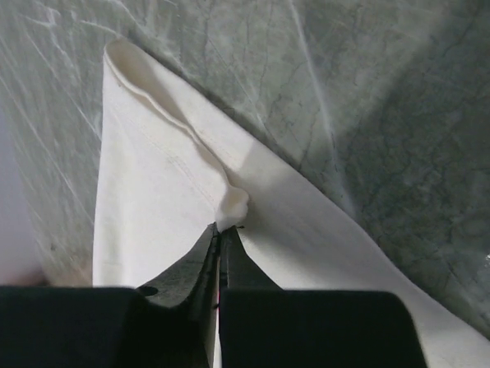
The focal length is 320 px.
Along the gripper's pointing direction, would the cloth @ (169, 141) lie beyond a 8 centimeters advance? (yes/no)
No

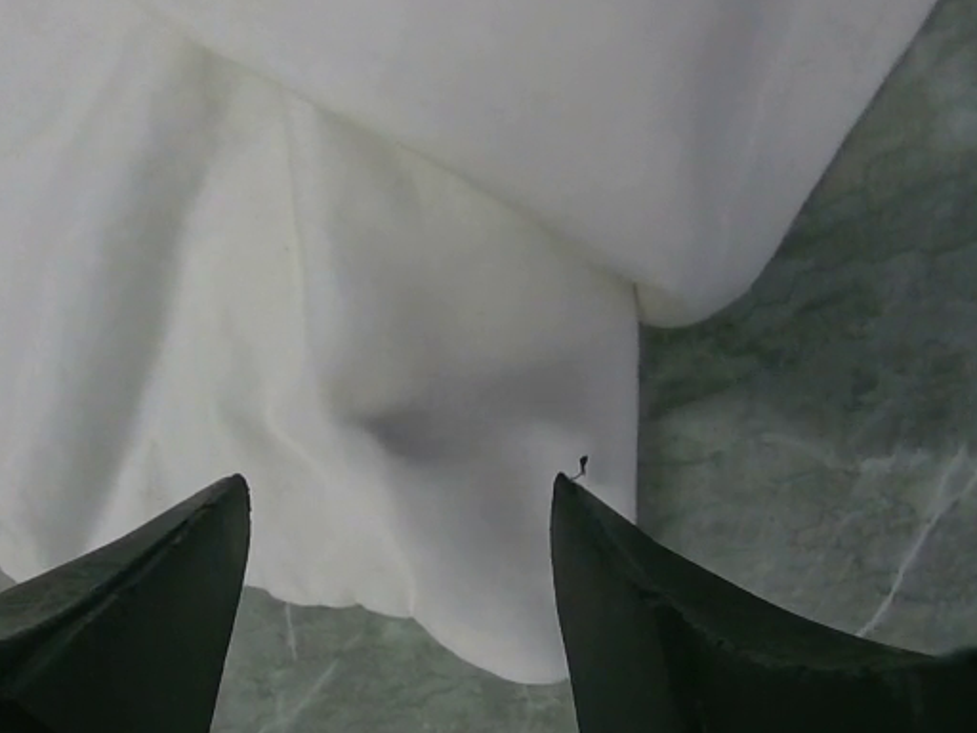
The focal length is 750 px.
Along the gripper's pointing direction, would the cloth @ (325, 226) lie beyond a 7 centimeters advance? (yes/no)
No

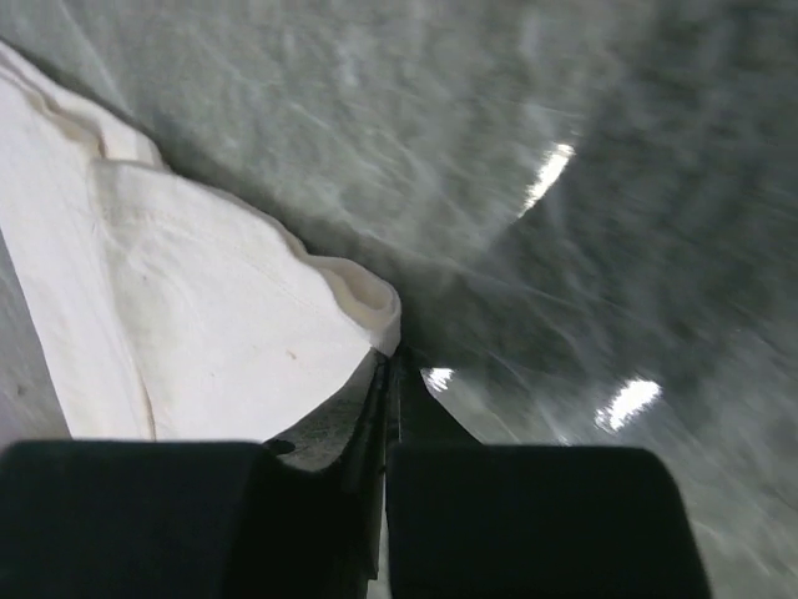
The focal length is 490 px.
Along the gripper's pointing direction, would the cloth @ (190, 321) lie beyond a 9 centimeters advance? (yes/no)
No

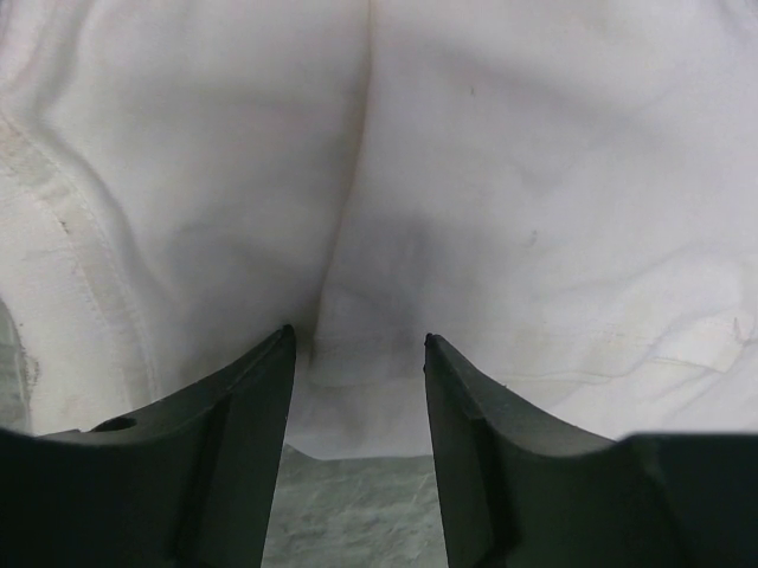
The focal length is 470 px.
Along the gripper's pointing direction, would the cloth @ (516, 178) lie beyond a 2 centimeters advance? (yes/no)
Yes

